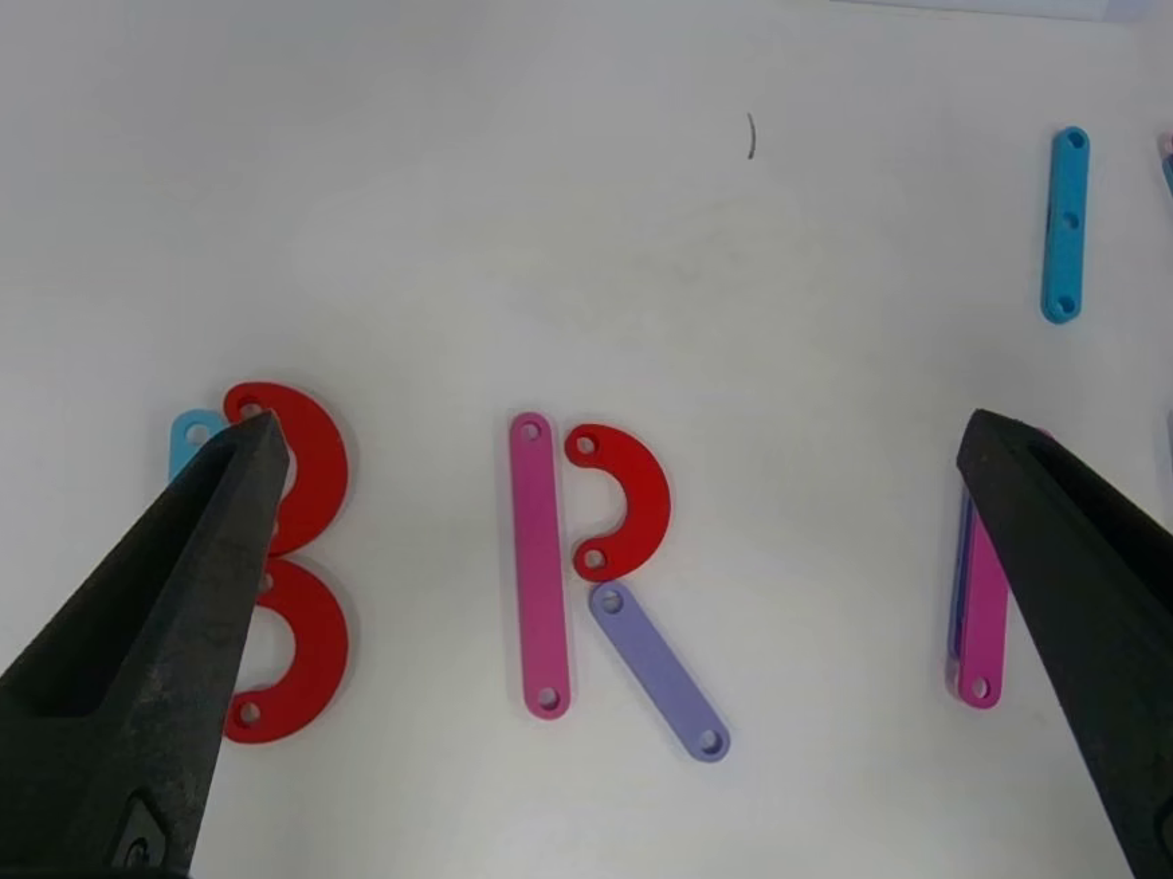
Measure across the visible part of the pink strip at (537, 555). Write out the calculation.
Real size ~ 13.0 cm
Opposite edges: (529, 412), (548, 719)
Size in the image = sqrt((548 - 529)**2 + (719 - 412)**2) = 308 px
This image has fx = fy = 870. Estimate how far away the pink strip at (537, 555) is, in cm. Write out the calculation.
Depth = focal length * real size / size in the image = 870 * 13.0 / 308 = 36.7 cm
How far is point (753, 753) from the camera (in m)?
0.368
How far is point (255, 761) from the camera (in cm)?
33.2
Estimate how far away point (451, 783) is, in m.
0.343
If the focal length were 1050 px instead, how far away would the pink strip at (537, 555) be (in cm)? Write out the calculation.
Depth = focal length * real size / size in the image = 1050 * 13.0 / 308 = 44.3 cm
